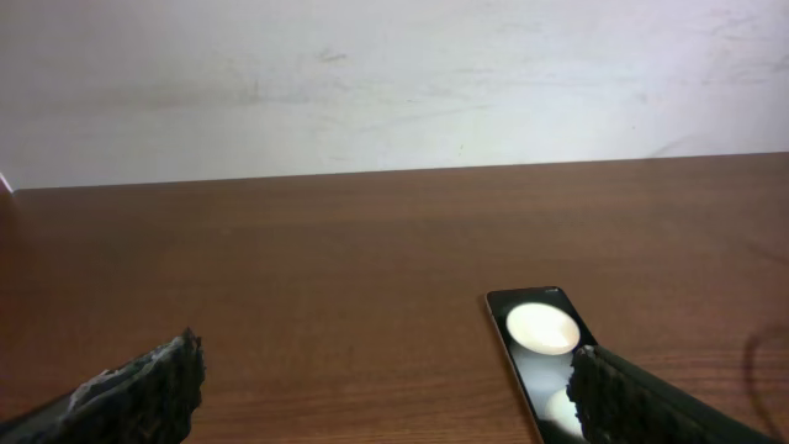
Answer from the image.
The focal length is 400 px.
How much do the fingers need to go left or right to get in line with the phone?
0.119 m to the right
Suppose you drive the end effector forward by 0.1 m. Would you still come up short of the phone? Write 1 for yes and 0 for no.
1
